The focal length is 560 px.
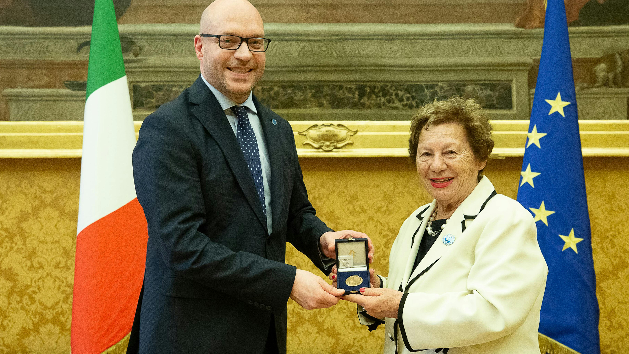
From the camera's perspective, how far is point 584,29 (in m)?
3.90

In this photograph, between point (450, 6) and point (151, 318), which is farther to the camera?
point (450, 6)

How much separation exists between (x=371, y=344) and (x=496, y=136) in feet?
5.67

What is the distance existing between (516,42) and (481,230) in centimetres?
254

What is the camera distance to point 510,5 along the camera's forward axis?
391 cm

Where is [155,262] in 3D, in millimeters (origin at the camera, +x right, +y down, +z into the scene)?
(-543, 295, 1937)

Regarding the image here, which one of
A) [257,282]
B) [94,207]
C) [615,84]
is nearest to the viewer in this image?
[257,282]

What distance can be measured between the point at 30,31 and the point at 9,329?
6.95 feet

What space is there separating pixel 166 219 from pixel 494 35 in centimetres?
297

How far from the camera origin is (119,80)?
332 cm

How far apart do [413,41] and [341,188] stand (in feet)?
3.83

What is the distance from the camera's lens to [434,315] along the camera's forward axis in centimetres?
173

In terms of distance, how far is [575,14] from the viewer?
3913mm

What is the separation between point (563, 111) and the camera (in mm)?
3124

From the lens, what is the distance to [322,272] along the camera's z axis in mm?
3387

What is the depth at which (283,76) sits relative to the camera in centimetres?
396

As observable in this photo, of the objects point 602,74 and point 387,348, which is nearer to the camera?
point 387,348

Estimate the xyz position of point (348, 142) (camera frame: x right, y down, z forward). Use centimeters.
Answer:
(24, -24, 393)

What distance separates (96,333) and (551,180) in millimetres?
2666

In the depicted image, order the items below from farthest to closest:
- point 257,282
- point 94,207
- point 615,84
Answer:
point 615,84
point 94,207
point 257,282

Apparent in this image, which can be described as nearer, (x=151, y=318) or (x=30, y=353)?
(x=151, y=318)

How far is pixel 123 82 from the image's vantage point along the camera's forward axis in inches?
131

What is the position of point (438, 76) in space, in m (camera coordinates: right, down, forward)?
(0.88, -0.72, 3.94)
